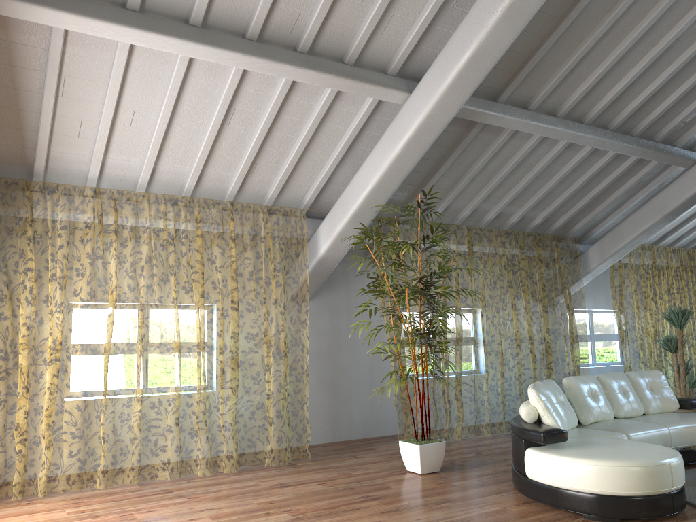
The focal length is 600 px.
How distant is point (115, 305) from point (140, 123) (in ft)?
44.3

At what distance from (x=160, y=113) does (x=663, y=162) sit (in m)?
5.77

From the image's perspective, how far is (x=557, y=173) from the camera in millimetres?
7281

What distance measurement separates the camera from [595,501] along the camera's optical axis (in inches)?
149

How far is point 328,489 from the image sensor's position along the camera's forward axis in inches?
189

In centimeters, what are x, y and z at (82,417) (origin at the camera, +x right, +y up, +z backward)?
(-502, -296, -1141)

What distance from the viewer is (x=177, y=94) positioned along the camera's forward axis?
4.77 m

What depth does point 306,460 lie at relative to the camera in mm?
6039

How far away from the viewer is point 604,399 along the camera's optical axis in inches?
216

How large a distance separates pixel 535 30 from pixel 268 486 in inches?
177

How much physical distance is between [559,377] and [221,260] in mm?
7264

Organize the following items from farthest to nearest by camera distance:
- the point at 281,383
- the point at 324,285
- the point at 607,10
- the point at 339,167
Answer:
the point at 281,383
the point at 324,285
the point at 339,167
the point at 607,10

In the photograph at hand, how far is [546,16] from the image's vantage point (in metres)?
5.16

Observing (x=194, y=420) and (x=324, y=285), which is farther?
(x=194, y=420)

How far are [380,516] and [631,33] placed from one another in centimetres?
476

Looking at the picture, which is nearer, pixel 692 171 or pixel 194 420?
pixel 692 171

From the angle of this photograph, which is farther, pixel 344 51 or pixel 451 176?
pixel 451 176

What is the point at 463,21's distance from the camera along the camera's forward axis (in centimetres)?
458

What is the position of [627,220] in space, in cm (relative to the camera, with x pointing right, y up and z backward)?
(377, 55, -815)

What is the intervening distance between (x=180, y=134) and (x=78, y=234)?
842cm

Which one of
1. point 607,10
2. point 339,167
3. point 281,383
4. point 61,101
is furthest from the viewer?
point 281,383

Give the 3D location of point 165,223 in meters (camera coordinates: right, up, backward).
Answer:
(-5.74, 1.16, -18.94)

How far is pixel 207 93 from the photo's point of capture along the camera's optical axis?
16.2 feet
